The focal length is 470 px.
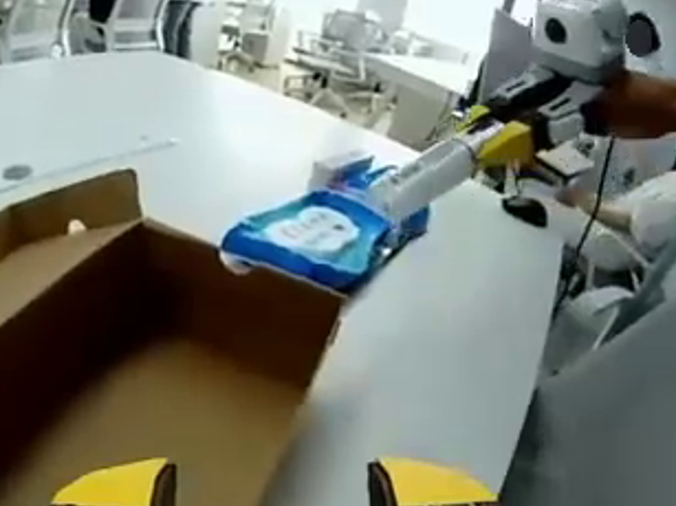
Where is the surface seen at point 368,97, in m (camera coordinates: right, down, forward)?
(0.308, -1.426, 4.132)

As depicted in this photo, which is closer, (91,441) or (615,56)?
(91,441)

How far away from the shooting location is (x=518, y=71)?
3.346ft

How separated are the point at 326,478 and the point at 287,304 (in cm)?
11.8

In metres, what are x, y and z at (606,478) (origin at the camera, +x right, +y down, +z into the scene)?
(0.197, 0.156, 0.263)

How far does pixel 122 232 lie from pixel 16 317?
0.10 meters

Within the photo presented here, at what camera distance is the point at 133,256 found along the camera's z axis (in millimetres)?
300

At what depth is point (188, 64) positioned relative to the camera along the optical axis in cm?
108.6

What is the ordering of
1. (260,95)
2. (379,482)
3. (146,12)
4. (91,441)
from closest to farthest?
(379,482) < (91,441) < (260,95) < (146,12)

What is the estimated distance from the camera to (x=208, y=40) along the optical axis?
3.84 metres

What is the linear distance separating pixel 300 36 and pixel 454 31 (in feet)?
5.36

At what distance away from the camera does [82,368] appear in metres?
0.27

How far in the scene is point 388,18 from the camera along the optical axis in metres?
4.58

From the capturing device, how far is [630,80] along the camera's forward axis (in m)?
0.33

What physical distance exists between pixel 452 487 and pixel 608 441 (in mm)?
282

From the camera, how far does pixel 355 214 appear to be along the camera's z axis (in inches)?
20.19

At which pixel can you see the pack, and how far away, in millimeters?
[311,234], 452 millimeters

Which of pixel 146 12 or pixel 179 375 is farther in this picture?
pixel 146 12
